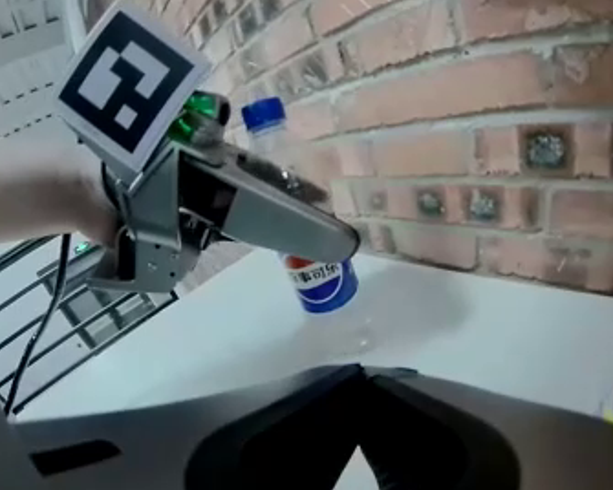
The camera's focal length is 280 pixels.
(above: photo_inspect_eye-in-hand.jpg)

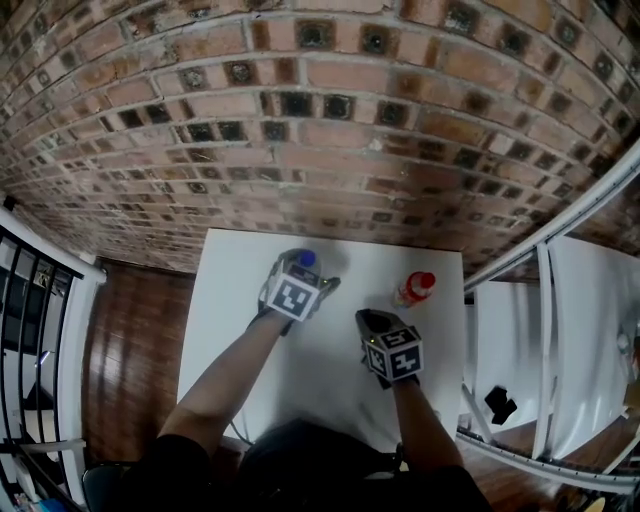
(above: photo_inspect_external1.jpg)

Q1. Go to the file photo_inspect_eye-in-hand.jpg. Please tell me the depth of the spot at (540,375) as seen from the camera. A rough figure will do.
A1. Somewhere near 17 cm.

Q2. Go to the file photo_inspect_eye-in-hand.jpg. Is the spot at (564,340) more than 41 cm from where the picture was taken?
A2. No

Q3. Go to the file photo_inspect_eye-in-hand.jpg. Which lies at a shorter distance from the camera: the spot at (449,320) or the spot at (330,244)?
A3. The spot at (330,244) is nearer.

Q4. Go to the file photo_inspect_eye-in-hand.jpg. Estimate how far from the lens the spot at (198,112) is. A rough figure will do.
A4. Approximately 18 cm.

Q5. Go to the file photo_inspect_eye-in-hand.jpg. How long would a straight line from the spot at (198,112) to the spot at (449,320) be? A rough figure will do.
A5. About 30 cm apart.

